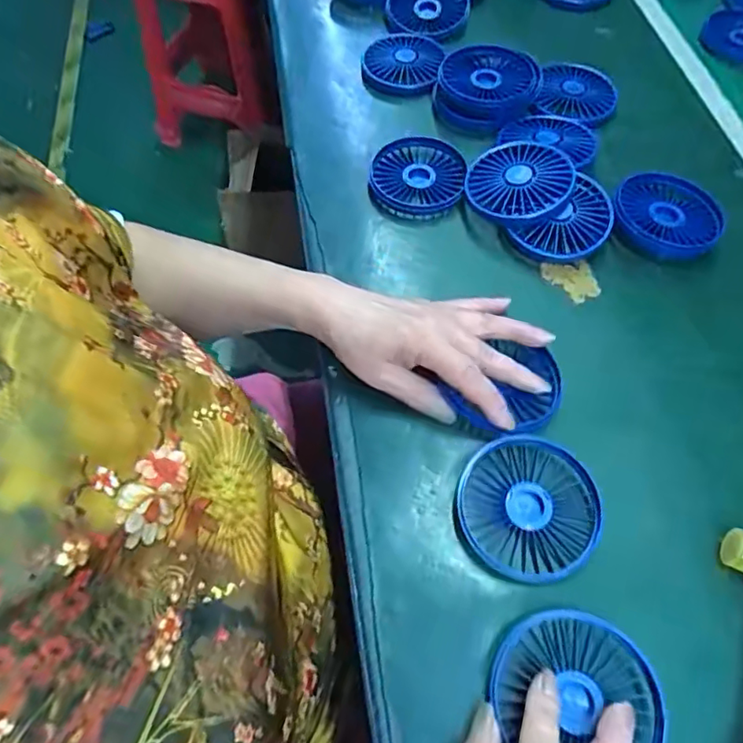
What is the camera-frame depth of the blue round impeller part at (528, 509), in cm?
35.6
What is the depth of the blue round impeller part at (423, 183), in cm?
49.5
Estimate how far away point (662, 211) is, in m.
0.46
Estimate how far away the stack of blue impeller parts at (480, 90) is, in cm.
53.5
